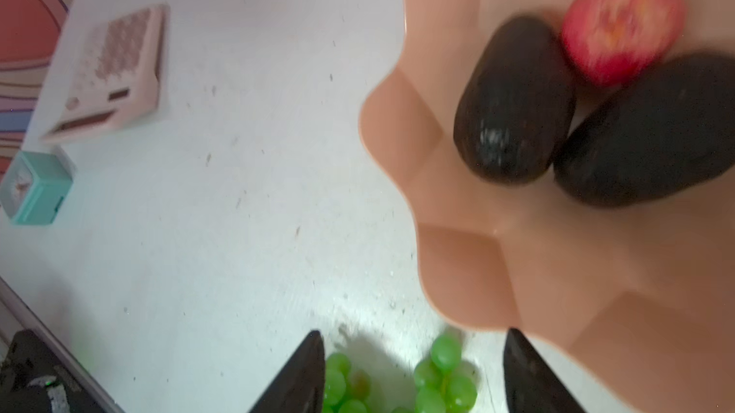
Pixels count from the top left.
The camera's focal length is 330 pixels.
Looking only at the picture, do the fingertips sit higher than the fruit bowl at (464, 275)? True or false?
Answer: False.
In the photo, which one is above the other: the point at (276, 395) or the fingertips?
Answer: In the photo, the fingertips are above the point at (276, 395).
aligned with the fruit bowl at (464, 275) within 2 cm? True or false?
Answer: false
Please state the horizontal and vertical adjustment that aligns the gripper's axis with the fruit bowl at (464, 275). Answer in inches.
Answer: Shift 1.2 in to the right and 1.4 in down.
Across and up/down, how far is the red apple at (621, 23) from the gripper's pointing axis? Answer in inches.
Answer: The in-plane displacement from the gripper axis to the red apple at (621, 23) amounts to 4.1 in to the right and 2.9 in up.
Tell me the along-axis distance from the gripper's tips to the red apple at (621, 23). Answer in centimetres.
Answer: Roughly 10.6 cm ahead of the tips.
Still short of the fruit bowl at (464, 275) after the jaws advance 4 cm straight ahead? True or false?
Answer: true
